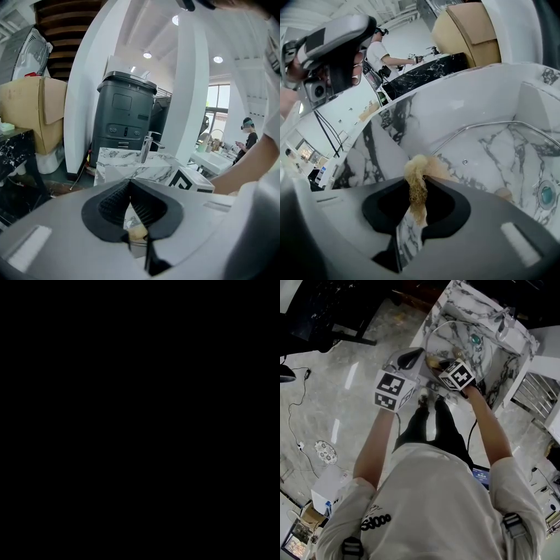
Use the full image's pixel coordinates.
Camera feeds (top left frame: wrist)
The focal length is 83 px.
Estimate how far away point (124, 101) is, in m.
0.664
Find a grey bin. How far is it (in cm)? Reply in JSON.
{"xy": [122, 110], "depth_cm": 68.3}
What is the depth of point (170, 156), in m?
0.517
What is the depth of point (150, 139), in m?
0.395
